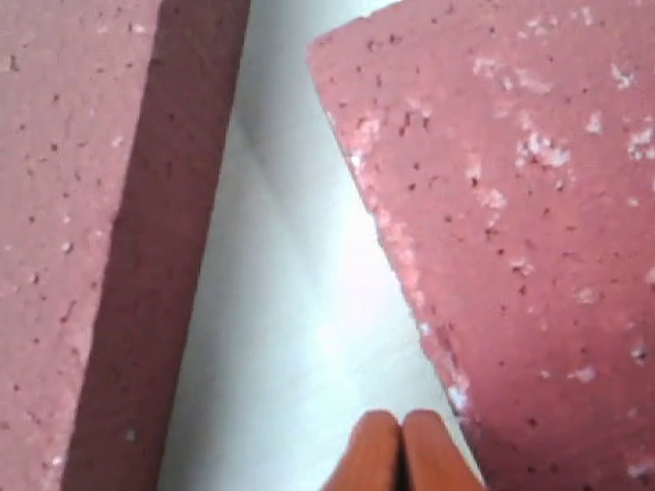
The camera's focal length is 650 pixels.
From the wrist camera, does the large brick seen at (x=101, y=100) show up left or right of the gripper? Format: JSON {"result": "left"}
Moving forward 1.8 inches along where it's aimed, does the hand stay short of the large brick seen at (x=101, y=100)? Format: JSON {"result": false}
